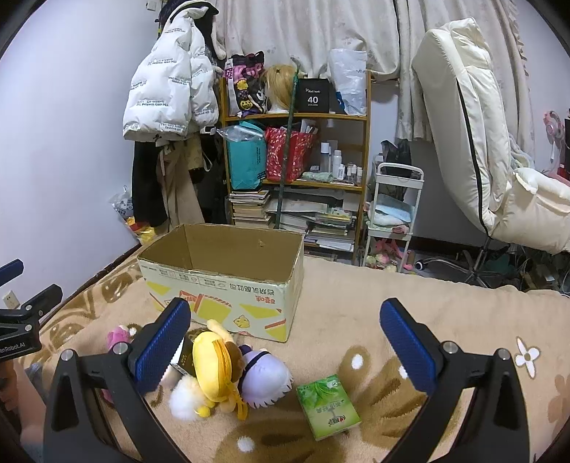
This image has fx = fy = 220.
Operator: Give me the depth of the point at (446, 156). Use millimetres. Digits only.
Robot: 693
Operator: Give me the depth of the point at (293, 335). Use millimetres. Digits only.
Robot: 315
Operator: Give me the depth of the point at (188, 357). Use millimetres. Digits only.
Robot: 221
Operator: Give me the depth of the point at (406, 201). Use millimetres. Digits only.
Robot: 1028
